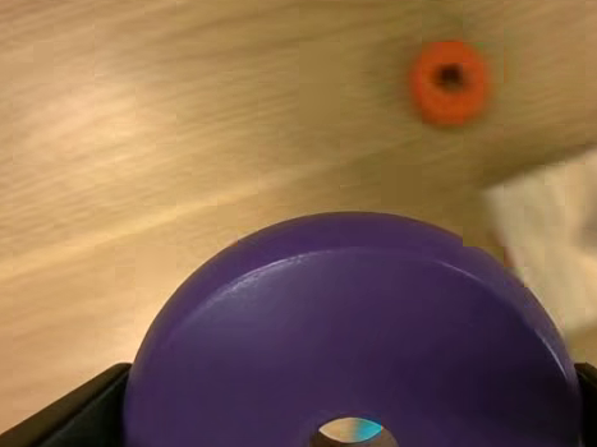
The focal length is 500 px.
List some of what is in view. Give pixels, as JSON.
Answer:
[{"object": "purple ring", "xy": [251, 354]}]

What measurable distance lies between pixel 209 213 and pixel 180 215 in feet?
0.048

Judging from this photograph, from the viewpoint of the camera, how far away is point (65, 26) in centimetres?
26.8

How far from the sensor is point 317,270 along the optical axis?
2.77 inches

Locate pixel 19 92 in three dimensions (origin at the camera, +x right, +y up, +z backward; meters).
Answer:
(-0.142, 0.067, -0.268)

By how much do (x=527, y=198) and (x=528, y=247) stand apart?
0.025 meters

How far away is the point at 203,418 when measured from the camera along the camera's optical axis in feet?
0.243

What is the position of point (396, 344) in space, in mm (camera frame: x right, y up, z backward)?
(14, -17, -70)

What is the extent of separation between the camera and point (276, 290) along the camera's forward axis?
7.1cm

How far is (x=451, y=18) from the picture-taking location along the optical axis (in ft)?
0.876

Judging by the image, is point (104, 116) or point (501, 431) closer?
point (501, 431)

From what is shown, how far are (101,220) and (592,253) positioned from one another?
25.7cm

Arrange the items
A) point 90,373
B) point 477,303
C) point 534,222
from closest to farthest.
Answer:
point 477,303 → point 534,222 → point 90,373

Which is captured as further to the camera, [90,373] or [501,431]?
[90,373]

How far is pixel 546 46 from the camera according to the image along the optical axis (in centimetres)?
26.7

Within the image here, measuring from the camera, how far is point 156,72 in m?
0.268

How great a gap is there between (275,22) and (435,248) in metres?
0.228

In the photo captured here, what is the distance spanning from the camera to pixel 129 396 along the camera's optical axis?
78 mm
